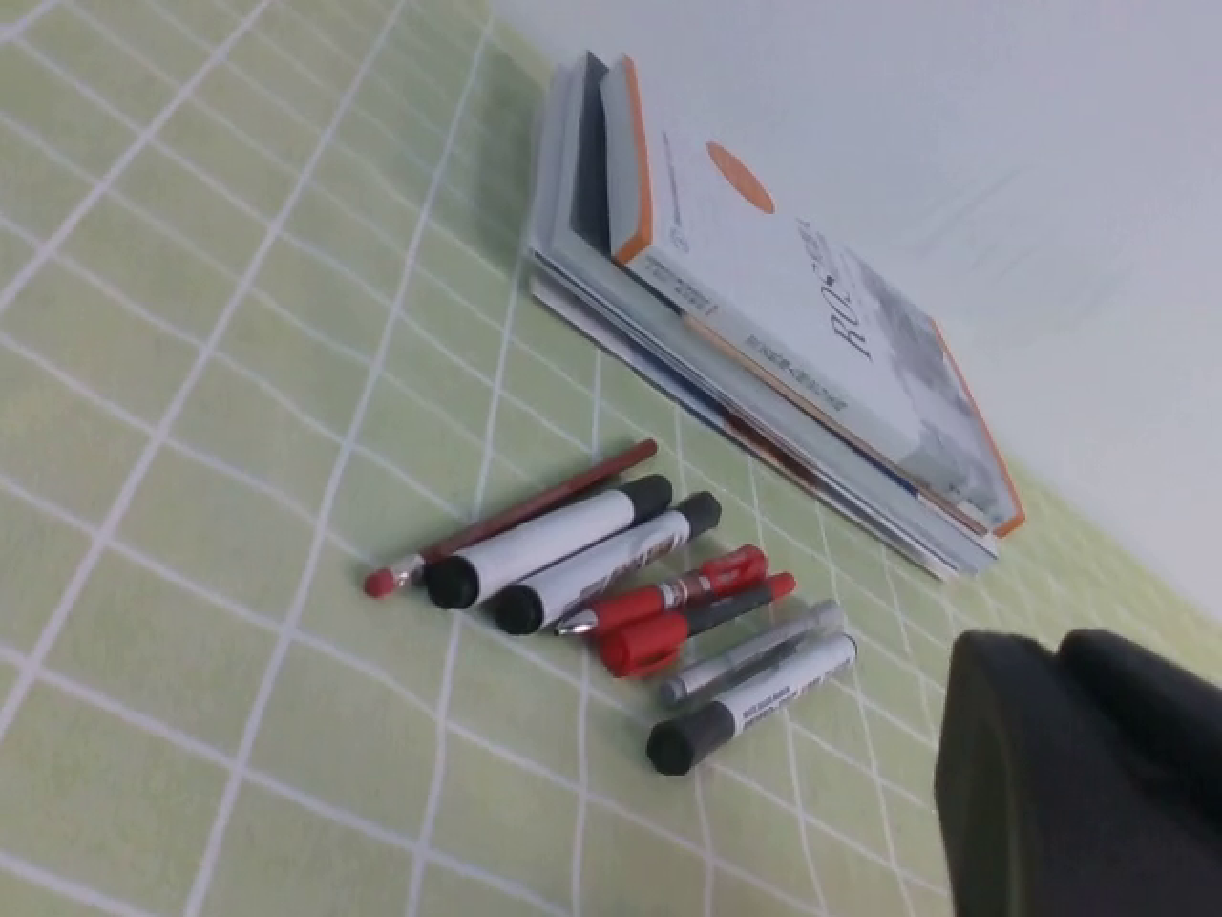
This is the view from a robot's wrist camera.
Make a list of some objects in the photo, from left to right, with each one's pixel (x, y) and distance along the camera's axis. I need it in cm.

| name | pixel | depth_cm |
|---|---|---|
| dark red pencil | [379, 583] | 31.3 |
| red pen | [640, 648] | 36.7 |
| white book | [688, 216] | 51.4 |
| red pen | [722, 575] | 43.2 |
| silver pen | [778, 642] | 43.7 |

